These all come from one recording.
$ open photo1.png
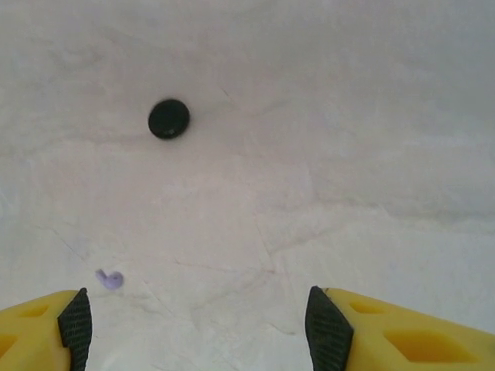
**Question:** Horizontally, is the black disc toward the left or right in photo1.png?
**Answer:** left

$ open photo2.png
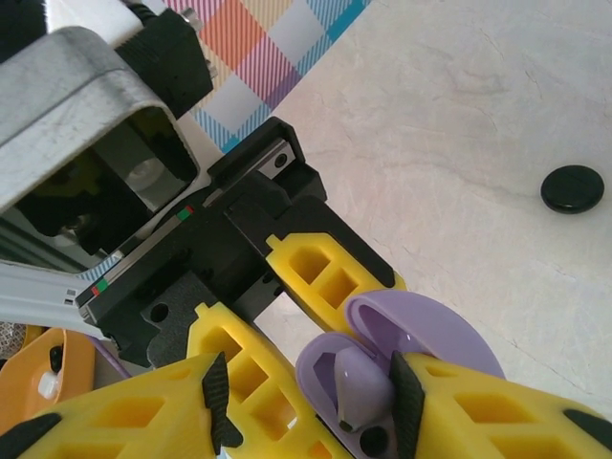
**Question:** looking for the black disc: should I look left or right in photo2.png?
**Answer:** right

